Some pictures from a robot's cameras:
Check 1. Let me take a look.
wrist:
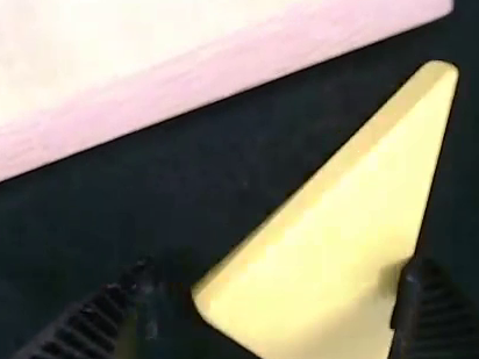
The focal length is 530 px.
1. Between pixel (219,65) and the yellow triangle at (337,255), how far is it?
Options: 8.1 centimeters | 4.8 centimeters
4.8 centimeters
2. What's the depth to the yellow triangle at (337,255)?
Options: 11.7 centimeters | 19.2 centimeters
11.7 centimeters
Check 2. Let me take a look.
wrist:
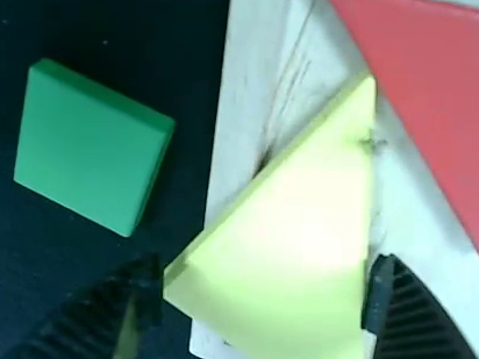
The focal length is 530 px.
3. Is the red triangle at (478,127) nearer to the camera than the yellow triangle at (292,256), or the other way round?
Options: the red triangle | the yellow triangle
the red triangle
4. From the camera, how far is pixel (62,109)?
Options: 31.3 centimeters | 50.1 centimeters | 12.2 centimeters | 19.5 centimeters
12.2 centimeters
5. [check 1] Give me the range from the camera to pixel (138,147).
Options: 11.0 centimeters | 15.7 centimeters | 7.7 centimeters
11.0 centimeters
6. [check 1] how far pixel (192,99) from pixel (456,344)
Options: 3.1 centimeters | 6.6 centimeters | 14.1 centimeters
6.6 centimeters
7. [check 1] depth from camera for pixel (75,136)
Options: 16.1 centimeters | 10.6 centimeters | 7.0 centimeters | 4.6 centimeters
10.6 centimeters
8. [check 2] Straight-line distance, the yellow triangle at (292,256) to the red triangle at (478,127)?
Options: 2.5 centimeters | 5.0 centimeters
5.0 centimeters
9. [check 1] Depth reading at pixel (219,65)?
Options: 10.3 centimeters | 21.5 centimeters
10.3 centimeters
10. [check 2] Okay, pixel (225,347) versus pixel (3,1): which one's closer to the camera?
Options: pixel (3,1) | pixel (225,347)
pixel (3,1)
